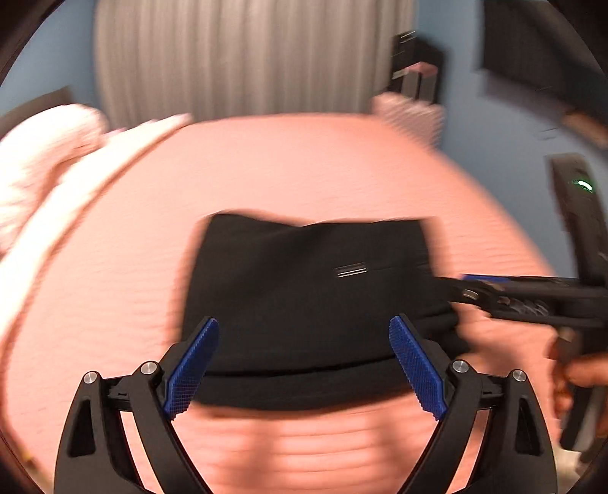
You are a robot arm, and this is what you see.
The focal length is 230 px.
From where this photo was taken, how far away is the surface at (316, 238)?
Somewhere near 32.3 centimetres.
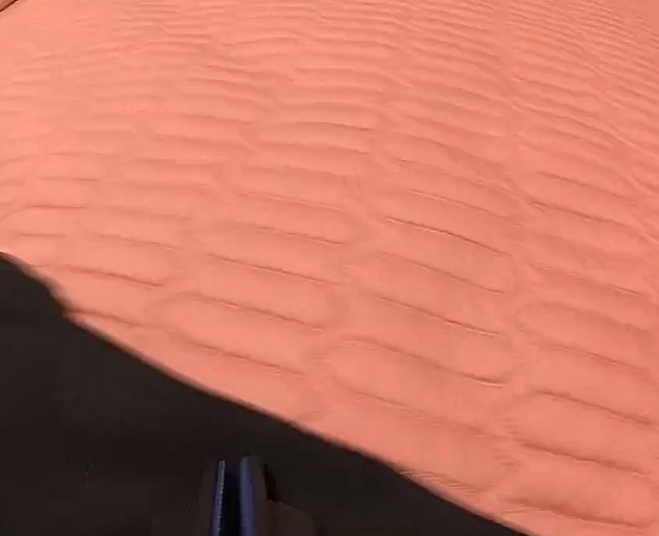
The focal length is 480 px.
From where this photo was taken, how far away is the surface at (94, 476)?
Somewhere near 13.8 centimetres.
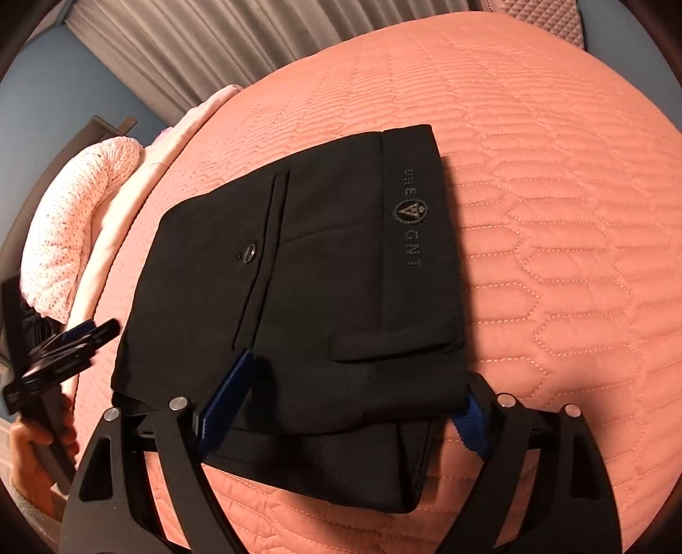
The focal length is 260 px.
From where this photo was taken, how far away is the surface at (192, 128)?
Somewhere near 69.5 centimetres.
